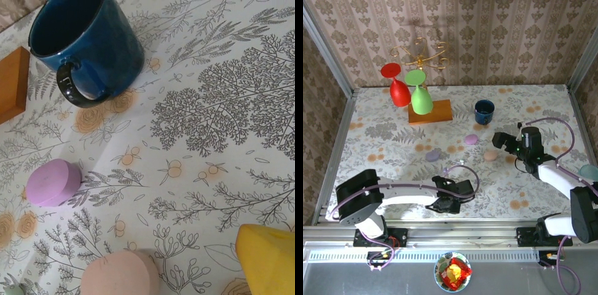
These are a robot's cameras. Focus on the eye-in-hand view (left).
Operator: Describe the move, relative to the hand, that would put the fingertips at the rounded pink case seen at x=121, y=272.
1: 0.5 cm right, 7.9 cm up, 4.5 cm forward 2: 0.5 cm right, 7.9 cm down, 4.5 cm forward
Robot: 2
